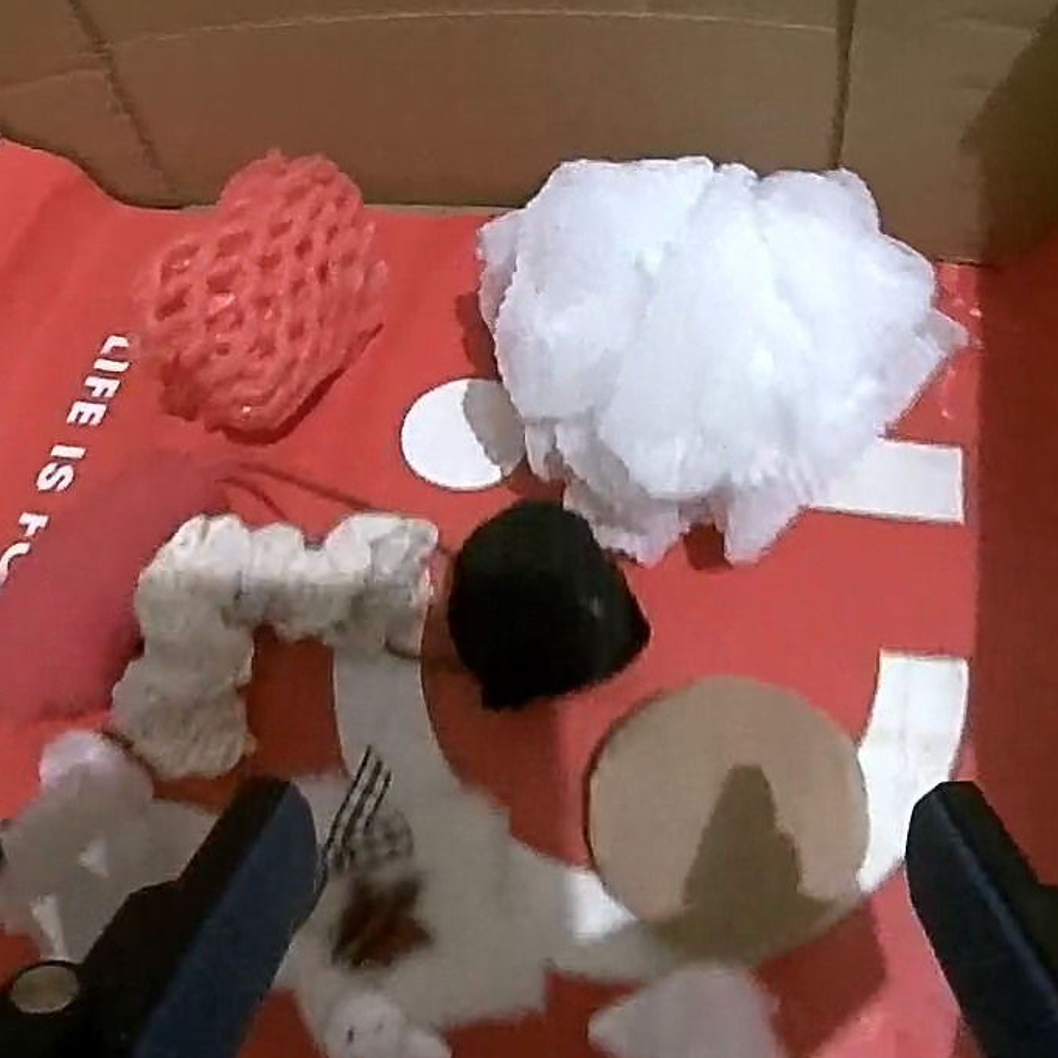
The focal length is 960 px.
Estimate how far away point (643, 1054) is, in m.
0.148
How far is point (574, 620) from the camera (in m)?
0.177
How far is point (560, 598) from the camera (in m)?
0.177
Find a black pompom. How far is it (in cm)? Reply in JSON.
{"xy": [547, 620], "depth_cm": 17.8}
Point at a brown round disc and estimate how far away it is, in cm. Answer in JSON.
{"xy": [729, 824], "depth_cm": 17.9}
